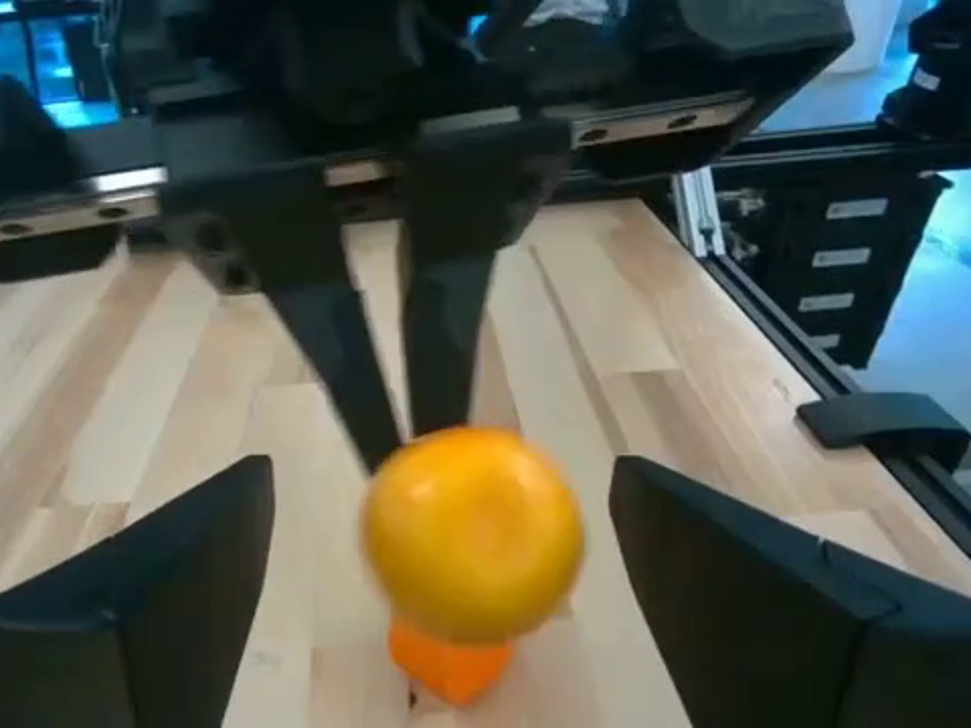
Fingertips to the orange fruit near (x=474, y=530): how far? 8 mm
